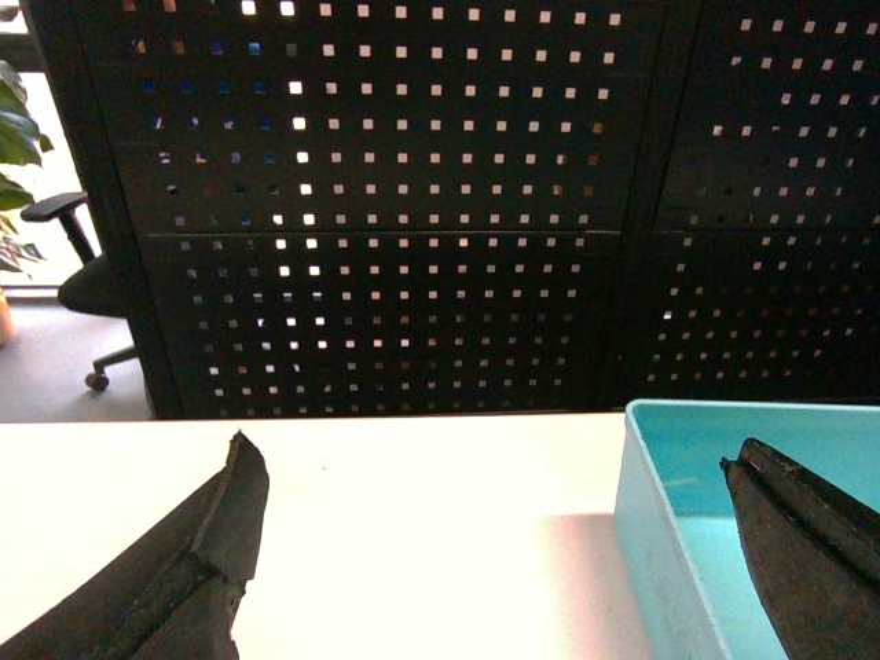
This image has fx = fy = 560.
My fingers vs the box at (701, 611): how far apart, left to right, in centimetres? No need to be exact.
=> 10 to the right
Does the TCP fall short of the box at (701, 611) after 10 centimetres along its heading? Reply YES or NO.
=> NO
